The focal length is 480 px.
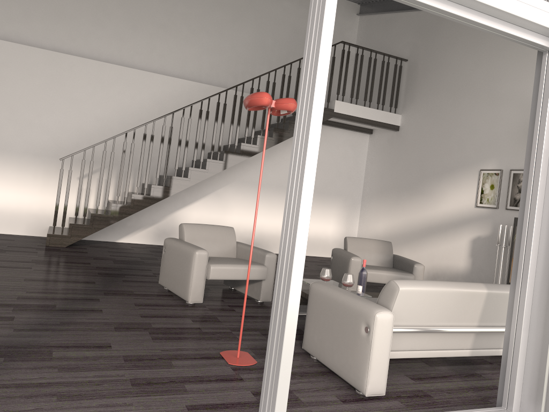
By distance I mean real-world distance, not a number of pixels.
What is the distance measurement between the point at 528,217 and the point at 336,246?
286 inches

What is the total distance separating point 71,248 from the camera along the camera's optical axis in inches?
273

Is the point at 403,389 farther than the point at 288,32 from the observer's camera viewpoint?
No

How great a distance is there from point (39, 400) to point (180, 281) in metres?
2.33

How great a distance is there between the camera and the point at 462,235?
7491 mm

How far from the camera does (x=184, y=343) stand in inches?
134

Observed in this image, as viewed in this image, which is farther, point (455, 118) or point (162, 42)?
point (162, 42)

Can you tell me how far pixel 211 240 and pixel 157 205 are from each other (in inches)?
138

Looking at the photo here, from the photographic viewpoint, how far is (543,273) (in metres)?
2.69

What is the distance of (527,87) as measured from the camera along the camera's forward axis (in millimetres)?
6749

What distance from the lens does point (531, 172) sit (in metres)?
2.77

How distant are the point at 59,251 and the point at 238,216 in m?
3.40

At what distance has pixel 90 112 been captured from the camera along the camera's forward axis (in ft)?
26.1

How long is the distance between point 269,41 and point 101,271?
21.5 feet

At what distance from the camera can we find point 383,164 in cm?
962

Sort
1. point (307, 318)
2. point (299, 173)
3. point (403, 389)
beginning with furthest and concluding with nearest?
point (307, 318)
point (403, 389)
point (299, 173)

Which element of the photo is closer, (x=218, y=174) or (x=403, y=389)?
(x=403, y=389)

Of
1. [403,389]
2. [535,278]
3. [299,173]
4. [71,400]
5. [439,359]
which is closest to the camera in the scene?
[299,173]

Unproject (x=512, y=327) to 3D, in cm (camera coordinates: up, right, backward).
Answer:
(-81, 138, -276)

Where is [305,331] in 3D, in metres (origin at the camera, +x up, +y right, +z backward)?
(-1.06, 0.23, -3.49)

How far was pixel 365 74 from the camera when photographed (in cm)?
1061

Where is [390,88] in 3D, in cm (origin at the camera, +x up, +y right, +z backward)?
(203, 237, -970)

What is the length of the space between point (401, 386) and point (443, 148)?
5.78m
